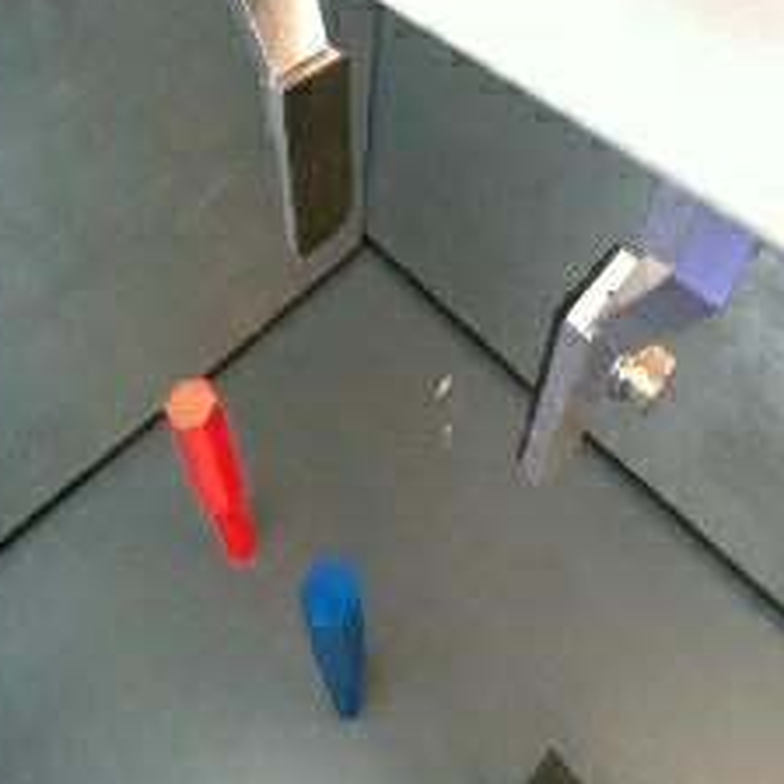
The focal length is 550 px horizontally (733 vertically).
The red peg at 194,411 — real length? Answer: 9.7 cm
